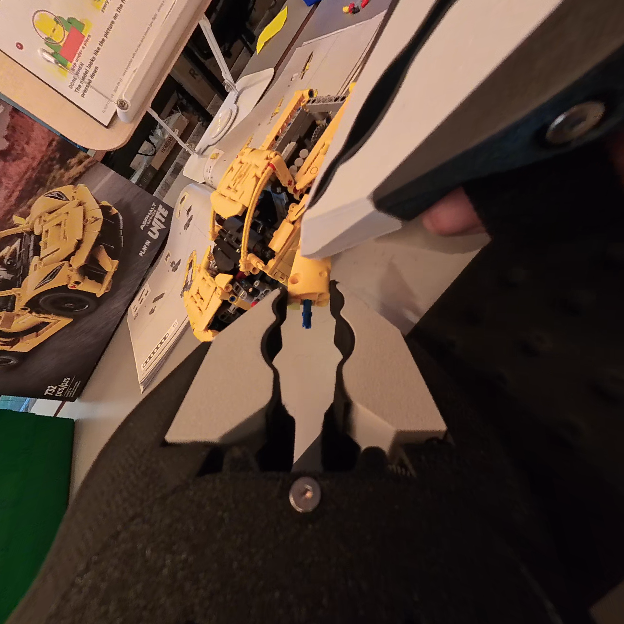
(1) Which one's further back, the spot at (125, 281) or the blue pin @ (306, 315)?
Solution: spot at (125, 281)
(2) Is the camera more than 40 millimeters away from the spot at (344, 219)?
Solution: yes
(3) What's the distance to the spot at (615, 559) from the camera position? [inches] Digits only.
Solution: 3.0
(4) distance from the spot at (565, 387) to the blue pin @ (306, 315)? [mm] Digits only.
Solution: 107
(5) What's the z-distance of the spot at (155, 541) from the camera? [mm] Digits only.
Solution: 44
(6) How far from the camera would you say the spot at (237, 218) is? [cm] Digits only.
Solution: 25.2
